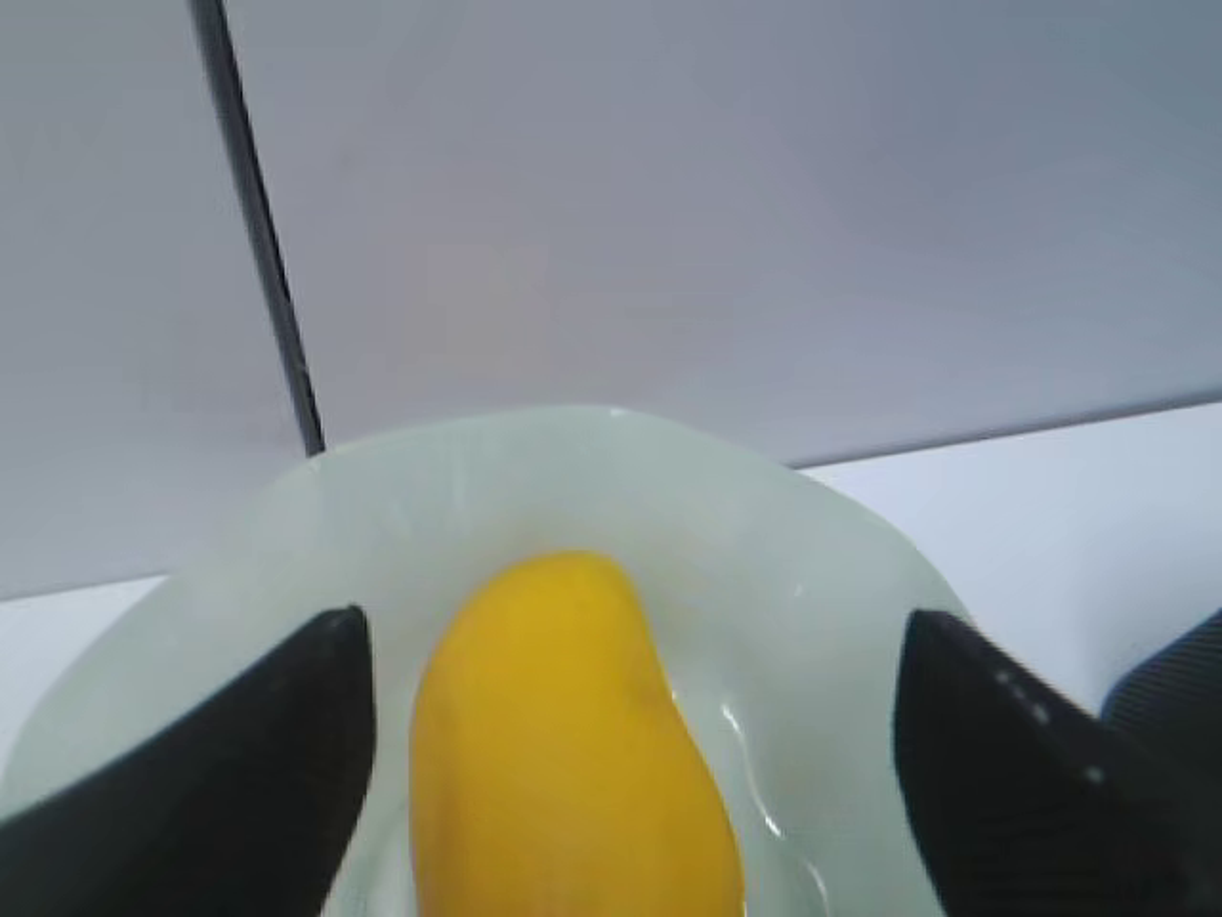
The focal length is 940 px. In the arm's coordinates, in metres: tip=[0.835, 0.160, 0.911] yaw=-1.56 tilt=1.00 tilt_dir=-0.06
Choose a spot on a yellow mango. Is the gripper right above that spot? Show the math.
Yellow mango: pixel (566, 801)
Going straight down, the gripper lands at: (581, 843)
Gap right in the picture ≈ -0.003 m
Gap up in the picture ≈ 0.007 m
Picture right, in the arm's axes = (cos(yaw), sin(yaw)) = (cos(-1.56), sin(-1.56)) = (0.011, -1.000)
Picture up, in the arm's axes = (-sin(yaw), cos(yaw)) = (1.000, 0.011)
Move = gap right × picture right + gap up × picture up = -0.003 × (0.011, -1.000) + 0.007 × (1.000, 0.011) = (0.007, 0.003) m
Goal = tip + move = (0.835, 0.160) + (0.007, 0.003) = (0.842, 0.163) m
Length of the move = √(0.007² + 0.003²) = 0.008 m
Lined up (within 0.02 m)? 0.008 < 0.02, so yes
